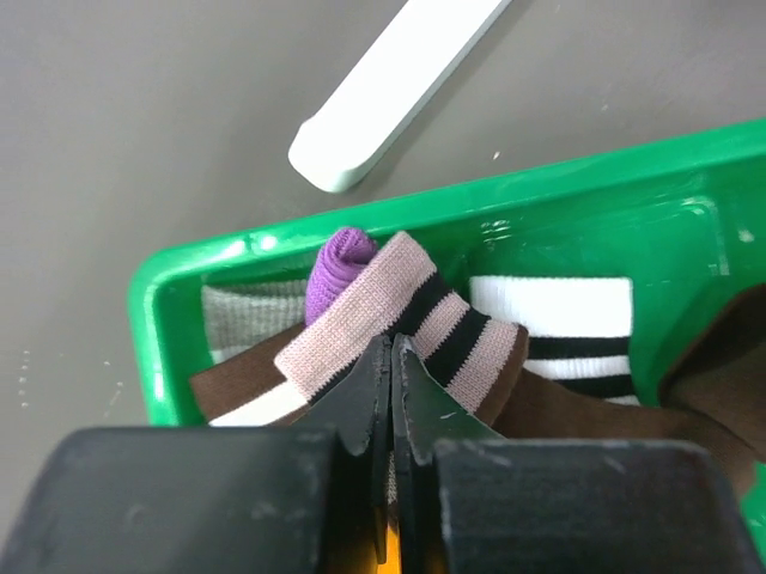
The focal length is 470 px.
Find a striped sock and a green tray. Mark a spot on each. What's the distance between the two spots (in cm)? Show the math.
Striped sock: pixel (578, 319), depth ~ 18.4 cm
Green tray: pixel (666, 215), depth ~ 20.3 cm
Difference across the image ~ 6.4 cm
Depth difference = 20.3 - 18.4 = 1.9 cm
Total distance = sqrt(difference across the image**2 + depth difference**2) = sqrt(6.4**2 + 1.9**2) = 6.7 cm
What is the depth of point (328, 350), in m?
0.140
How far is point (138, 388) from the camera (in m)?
0.226
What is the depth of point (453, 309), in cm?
15.8
